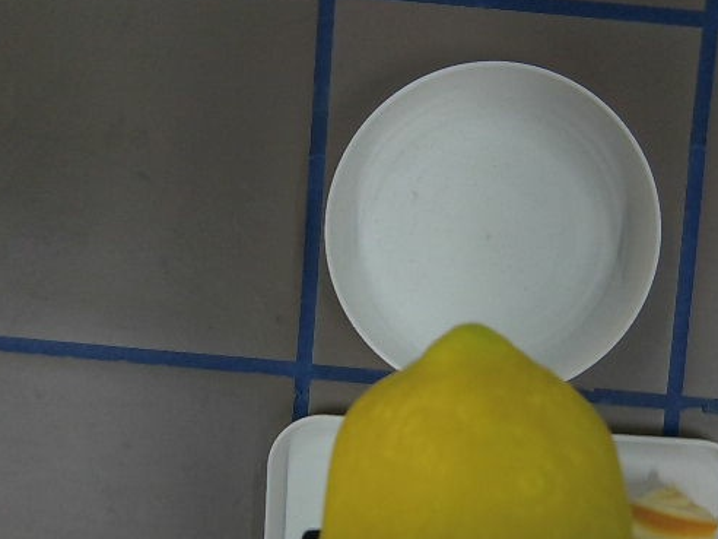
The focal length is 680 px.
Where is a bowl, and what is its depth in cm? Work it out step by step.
Pixel: (492, 199)
Endpoints: (326, 207), (658, 227)
Span in the image = sqrt((658 - 326)^2 + (227 - 207)^2) = 333 px
Actual span: about 19.7 cm
Depth = focal length * actual span / span in the image = 680 * 19.7 / 333 = 40.2 cm
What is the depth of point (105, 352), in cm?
43.6
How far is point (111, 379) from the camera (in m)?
0.438
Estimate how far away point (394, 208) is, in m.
0.422
